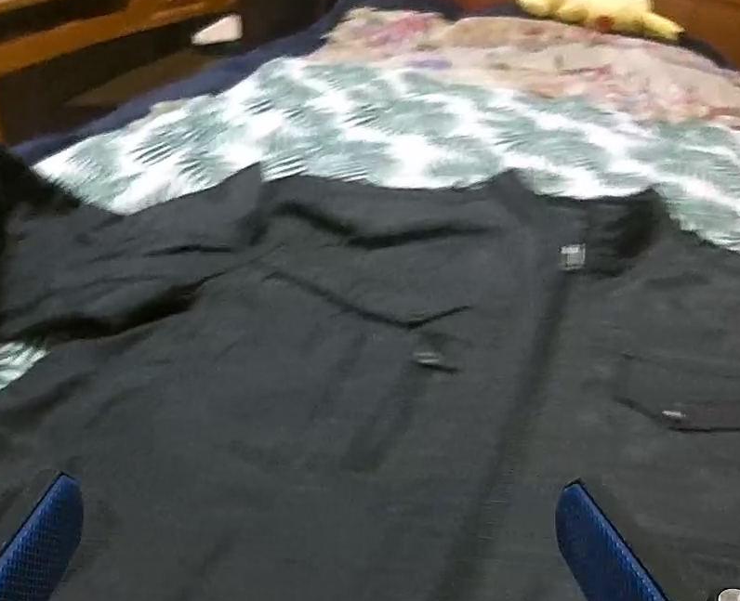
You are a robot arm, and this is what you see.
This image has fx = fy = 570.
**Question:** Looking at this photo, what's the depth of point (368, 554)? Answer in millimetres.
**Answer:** 211

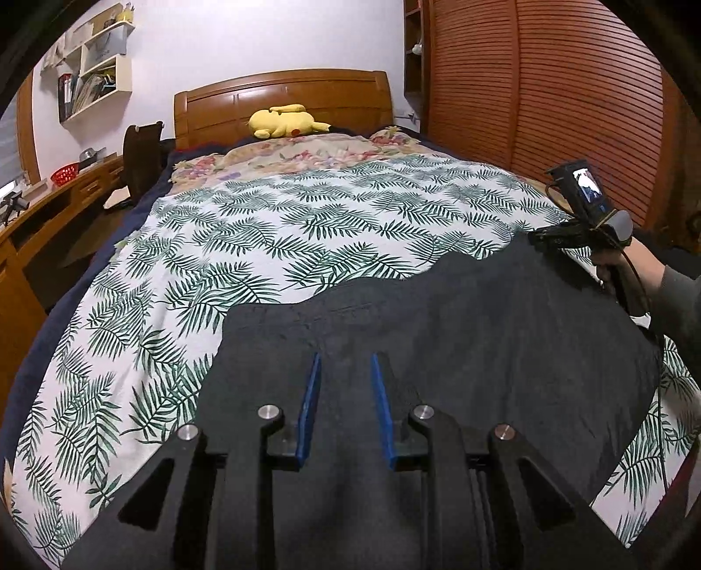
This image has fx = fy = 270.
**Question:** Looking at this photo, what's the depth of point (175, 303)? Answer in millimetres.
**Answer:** 336

